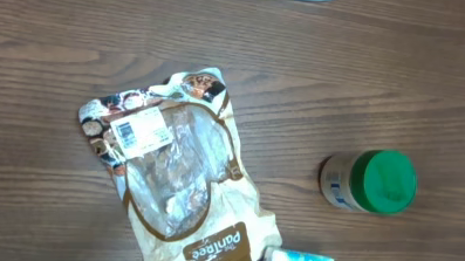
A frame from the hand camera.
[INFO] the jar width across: 6.0 centimeters.
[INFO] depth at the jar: 37.4 centimeters.
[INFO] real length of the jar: 10.0 centimeters.
